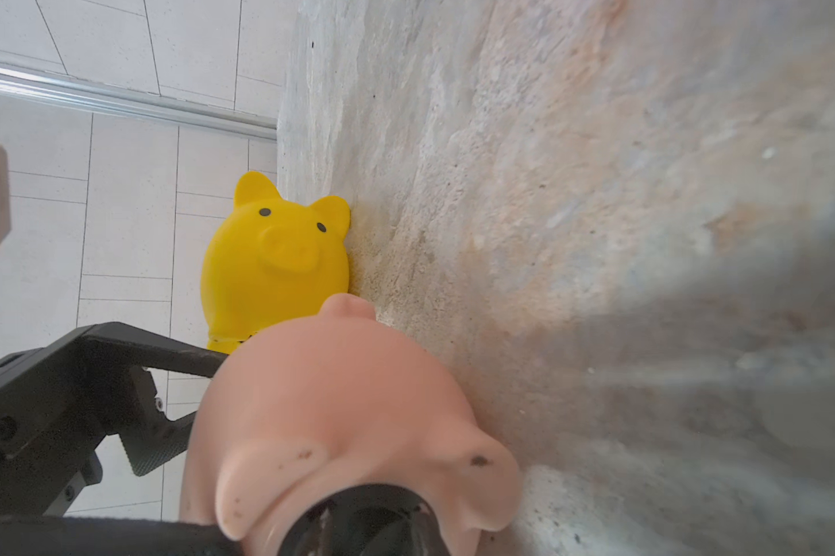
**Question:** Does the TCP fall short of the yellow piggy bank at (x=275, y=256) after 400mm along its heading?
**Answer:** No.

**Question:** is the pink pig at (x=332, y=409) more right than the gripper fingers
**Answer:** No.

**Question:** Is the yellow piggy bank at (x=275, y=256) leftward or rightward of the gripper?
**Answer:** Going by the photo, left.

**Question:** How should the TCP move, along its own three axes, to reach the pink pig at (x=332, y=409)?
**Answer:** Go 10mm left, 24mm up and 14mm forward.

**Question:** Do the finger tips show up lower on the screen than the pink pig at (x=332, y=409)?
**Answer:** Yes.

